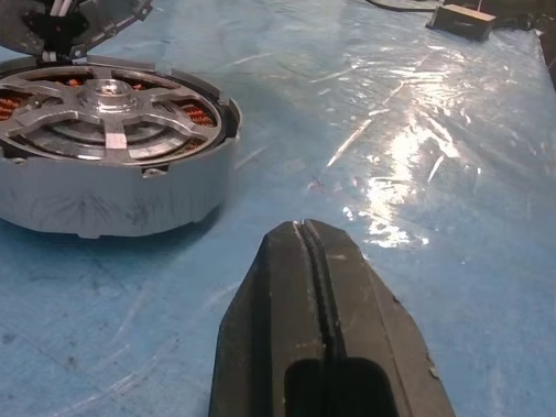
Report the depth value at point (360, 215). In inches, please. 7.2 inches
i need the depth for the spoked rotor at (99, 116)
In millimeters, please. 134 millimeters
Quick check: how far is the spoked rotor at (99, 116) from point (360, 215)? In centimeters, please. 10.8 centimeters
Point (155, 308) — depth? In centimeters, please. 11.8 centimeters
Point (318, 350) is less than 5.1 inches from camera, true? Yep
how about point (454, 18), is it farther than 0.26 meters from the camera Yep
